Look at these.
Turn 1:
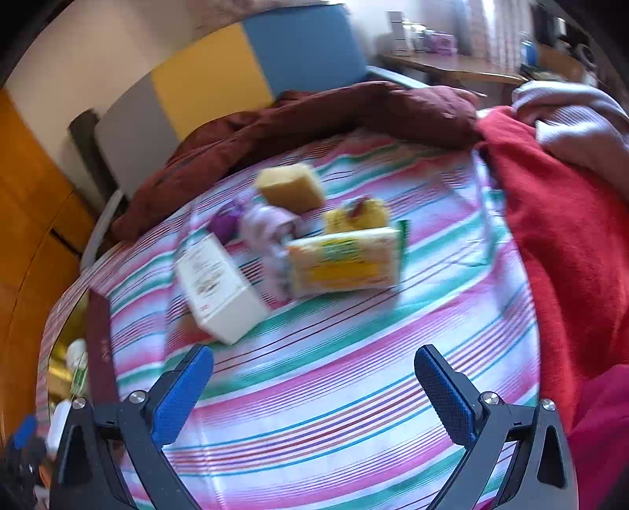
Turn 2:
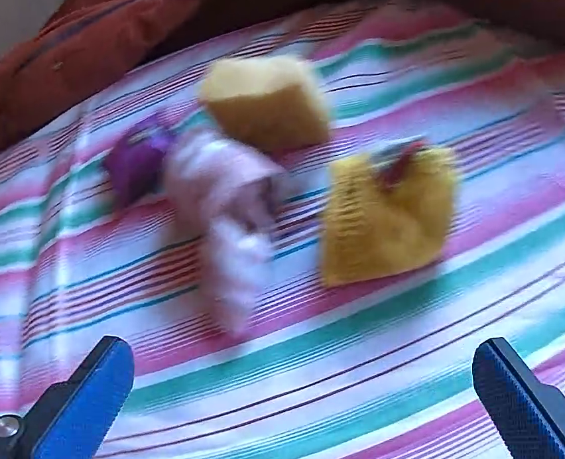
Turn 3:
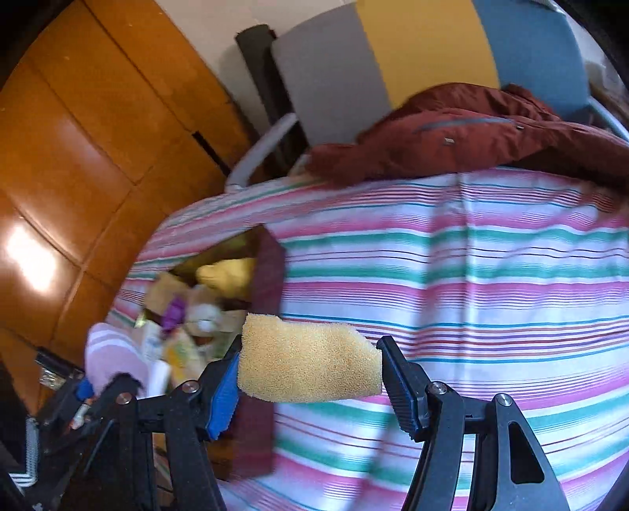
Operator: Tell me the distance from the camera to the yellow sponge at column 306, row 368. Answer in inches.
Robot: Looks like 3.7 in.
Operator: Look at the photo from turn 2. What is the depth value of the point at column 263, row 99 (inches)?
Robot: Looks like 8.1 in.
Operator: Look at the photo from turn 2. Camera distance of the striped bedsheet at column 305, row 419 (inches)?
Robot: About 6.7 in.
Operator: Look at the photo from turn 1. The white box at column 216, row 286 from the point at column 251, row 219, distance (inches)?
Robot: They're about 3.2 in apart.
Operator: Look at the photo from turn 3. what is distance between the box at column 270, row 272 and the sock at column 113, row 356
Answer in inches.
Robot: Somewhere around 6.9 in.
